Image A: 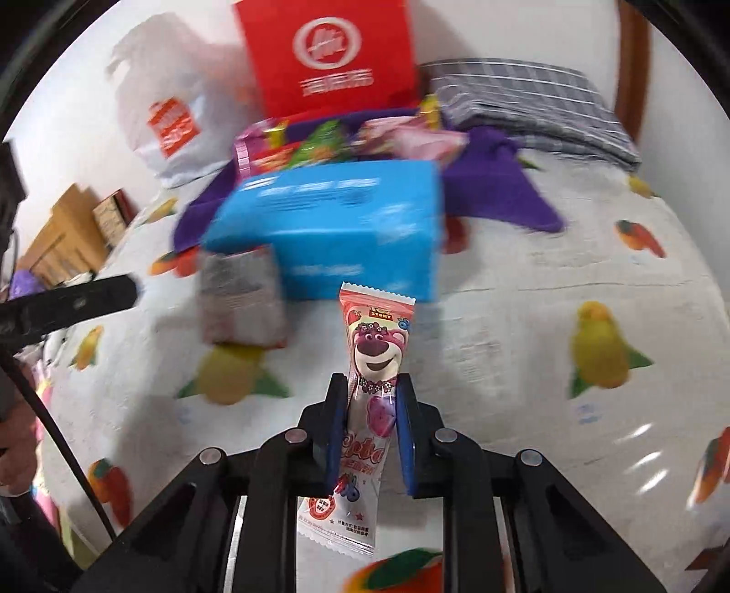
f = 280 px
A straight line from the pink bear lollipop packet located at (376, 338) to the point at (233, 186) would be 0.286 m long.
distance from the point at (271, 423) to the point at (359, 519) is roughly 0.081 m
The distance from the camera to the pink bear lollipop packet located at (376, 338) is 0.124 m.
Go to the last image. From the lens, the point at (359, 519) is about 0.082 m away.
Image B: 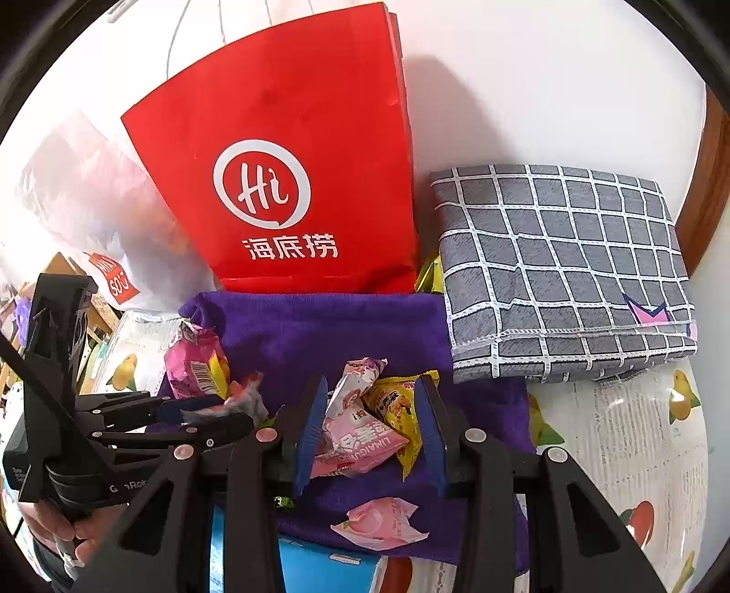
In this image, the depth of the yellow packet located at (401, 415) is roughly 0.164 m.
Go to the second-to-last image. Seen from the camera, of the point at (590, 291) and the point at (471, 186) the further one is the point at (471, 186).
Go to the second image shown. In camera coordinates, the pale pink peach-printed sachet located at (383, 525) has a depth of 0.128 m.
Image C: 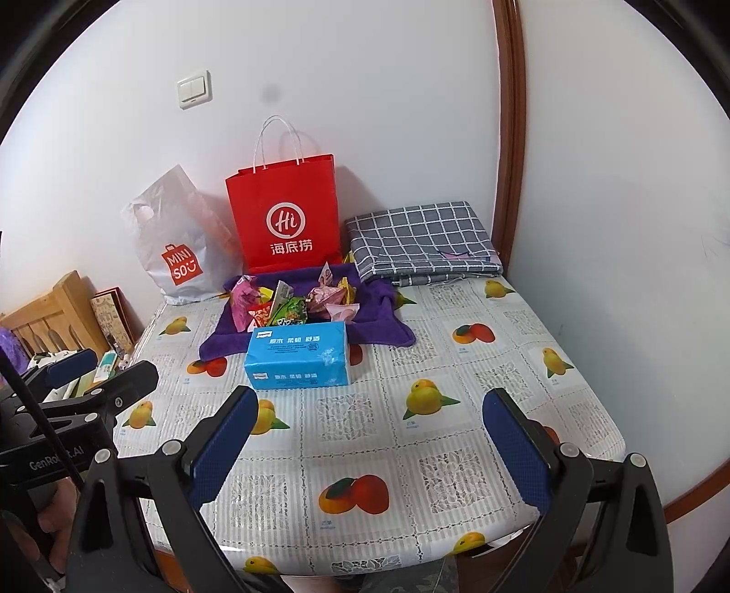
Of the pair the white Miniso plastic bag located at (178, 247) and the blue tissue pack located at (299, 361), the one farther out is the white Miniso plastic bag.
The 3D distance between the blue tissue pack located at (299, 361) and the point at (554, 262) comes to 0.624 m.
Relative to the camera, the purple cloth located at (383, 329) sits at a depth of 0.474 m.
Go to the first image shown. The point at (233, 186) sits 0.288 m from the camera.
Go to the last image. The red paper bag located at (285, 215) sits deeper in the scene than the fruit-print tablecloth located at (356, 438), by 0.206 m.
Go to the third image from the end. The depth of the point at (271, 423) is 0.142 m.
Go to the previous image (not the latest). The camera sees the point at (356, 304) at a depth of 0.264 m.
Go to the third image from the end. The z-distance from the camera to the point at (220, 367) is 0.167 m.
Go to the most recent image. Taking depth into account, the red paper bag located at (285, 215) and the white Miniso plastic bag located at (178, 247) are 0.257 m apart.
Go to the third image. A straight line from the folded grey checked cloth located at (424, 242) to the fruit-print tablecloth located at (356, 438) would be 0.480 m long.
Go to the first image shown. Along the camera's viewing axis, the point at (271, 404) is 0.149 m out.
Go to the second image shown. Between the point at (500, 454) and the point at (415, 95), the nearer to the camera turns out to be the point at (500, 454).
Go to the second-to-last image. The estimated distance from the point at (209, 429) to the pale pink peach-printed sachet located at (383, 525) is 0.116 m.
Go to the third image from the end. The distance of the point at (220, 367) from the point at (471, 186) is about 0.231 m.
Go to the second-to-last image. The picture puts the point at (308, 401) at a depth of 0.094 m.
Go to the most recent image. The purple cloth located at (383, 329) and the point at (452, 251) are 0.295 m apart.
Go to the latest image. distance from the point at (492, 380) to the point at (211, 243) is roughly 0.615 m
